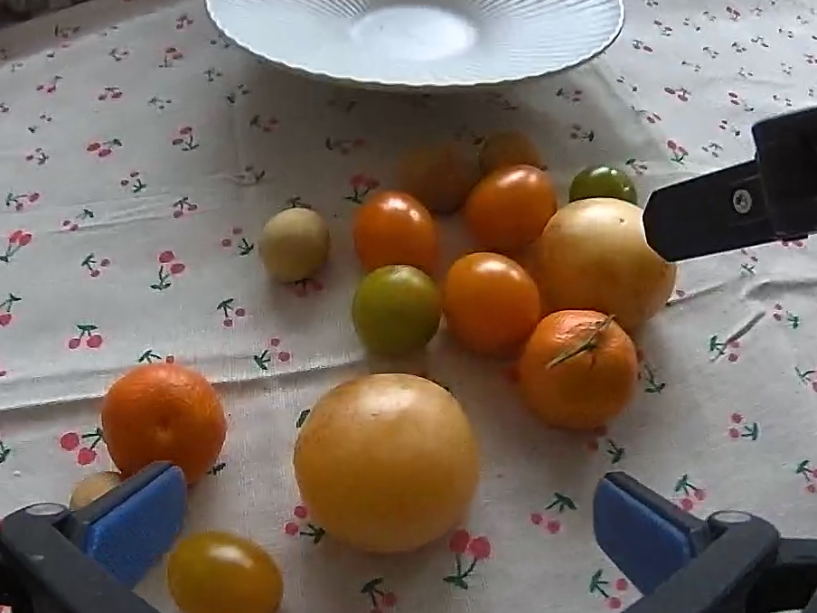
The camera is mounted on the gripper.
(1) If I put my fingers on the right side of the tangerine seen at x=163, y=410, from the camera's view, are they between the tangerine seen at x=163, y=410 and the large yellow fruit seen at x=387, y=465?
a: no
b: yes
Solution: b: yes
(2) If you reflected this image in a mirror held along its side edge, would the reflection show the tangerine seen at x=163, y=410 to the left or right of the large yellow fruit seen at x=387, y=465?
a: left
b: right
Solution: b: right
